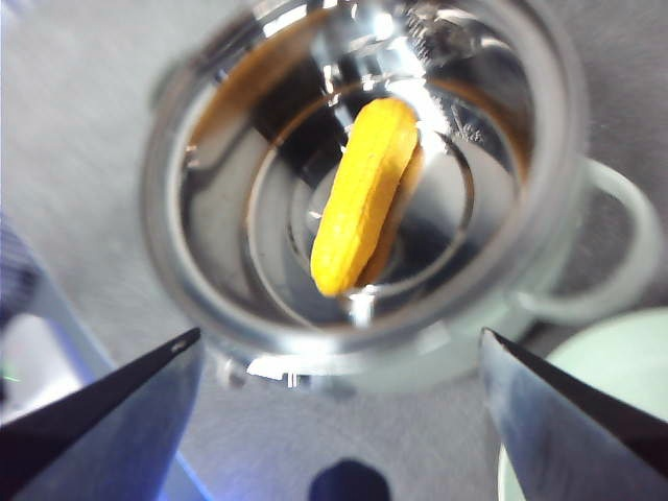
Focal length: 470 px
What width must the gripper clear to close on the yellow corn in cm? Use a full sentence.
The real-world width of the yellow corn is close to 4 centimeters.
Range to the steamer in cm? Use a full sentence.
The distance between the lens and the steamer is 26 centimeters.
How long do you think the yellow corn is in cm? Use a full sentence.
The length of the yellow corn is about 14 centimeters.
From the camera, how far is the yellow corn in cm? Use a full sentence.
The estimated depth of the yellow corn from the camera is 29 centimeters.
